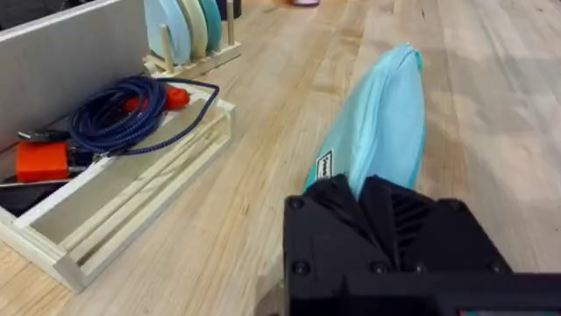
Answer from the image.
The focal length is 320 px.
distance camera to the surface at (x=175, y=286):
21.6 cm
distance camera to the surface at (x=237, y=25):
51.1 cm
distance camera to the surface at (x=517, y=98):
43.6 cm
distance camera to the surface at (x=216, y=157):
30.2 cm
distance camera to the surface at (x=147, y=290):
21.2 cm
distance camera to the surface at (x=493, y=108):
41.4 cm
